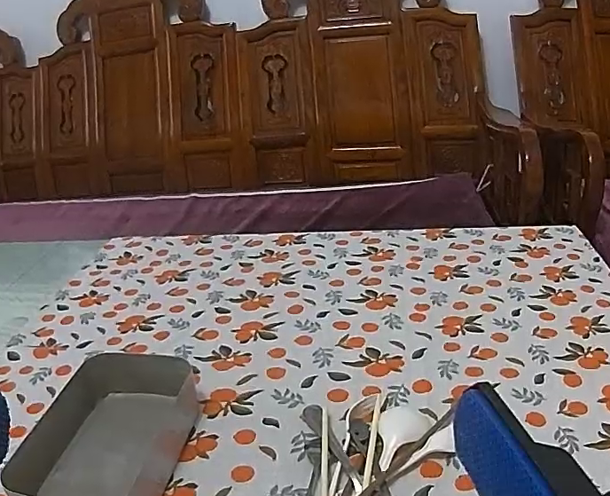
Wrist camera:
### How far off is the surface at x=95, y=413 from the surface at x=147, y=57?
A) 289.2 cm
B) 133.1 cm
B

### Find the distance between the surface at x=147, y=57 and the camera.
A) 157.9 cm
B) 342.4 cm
A

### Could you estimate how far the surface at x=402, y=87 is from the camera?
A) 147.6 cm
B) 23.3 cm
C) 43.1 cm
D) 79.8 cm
A

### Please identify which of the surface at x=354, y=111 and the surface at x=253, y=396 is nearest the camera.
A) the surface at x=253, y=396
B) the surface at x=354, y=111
A

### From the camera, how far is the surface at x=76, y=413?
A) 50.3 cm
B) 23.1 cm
A

